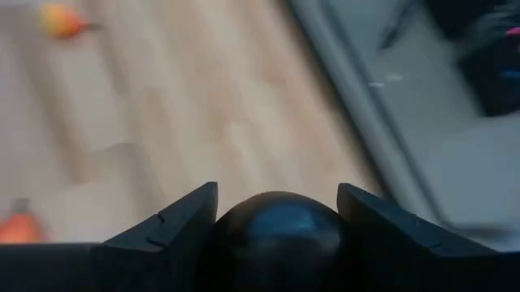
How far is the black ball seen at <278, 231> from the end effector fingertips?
Approx. 0.034 metres.
